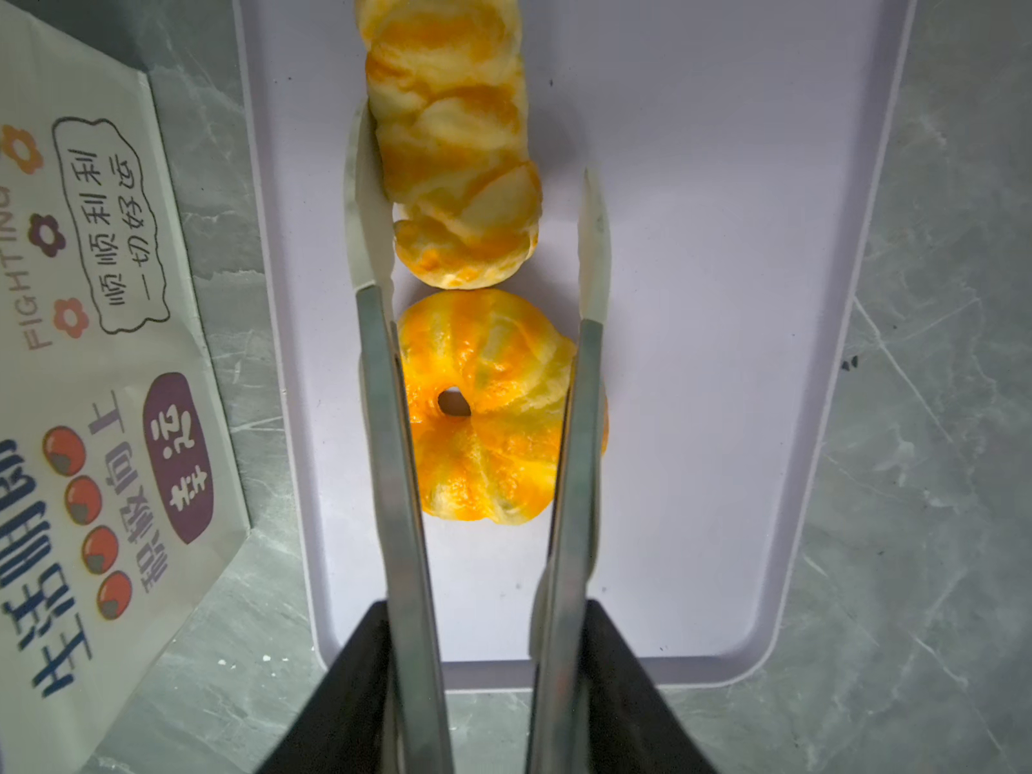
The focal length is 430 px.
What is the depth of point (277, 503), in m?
0.238
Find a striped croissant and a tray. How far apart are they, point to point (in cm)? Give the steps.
Striped croissant: pixel (447, 89), depth ~ 13.4 cm
Tray: pixel (722, 103), depth ~ 19.1 cm
Gap in the image plane ~ 11.9 cm
Depth gap = 19.1 - 13.4 = 5.7 cm
Total distance = sqrt(gap in the image plane**2 + depth gap**2) = sqrt(11.9**2 + 5.7**2) = 13.2 cm
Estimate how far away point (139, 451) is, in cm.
16.6
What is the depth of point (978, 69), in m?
0.193
